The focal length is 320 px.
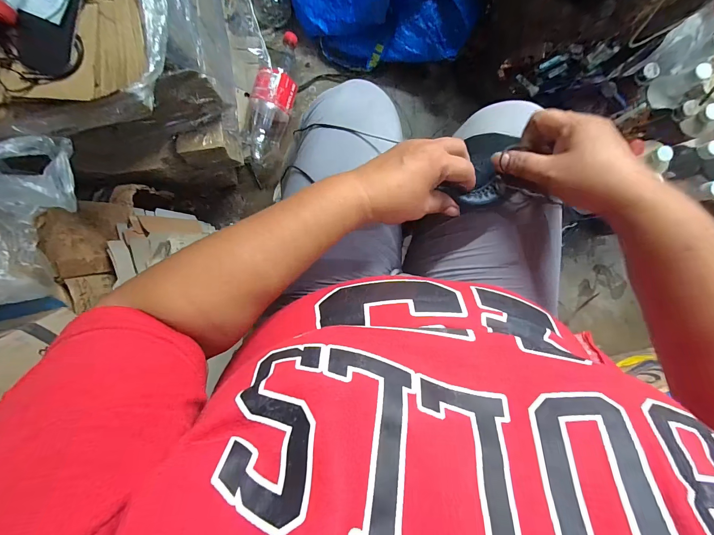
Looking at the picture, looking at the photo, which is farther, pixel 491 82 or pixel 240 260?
pixel 491 82

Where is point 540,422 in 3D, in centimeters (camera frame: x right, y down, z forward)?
(8.6, 7.3, 14.8)

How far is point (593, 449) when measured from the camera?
0.137m

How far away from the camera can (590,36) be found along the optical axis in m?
0.489

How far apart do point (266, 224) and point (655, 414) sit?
0.253 meters

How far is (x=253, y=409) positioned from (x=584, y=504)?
0.461 feet

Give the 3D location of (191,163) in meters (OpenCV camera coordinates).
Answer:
(-0.304, -0.191, 0.582)

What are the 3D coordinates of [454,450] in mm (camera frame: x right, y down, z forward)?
(42, 79, 137)

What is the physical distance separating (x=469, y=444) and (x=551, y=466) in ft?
0.112

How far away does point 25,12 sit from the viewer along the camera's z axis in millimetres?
300

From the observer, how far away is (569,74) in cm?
68.7

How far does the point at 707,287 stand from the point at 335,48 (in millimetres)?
769

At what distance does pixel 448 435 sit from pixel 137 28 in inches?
19.12

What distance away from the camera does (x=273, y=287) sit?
255 millimetres

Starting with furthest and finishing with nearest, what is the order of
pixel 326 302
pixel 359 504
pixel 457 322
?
pixel 326 302, pixel 457 322, pixel 359 504

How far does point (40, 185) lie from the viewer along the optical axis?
31.4 cm

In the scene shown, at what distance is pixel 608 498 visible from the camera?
0.125m

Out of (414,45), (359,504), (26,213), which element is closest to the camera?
(359,504)

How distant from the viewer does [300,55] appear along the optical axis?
2.518ft

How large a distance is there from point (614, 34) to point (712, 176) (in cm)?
40.8

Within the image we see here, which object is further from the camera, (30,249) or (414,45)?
(414,45)

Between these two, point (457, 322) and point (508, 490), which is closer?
point (508, 490)

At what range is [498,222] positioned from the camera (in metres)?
0.334
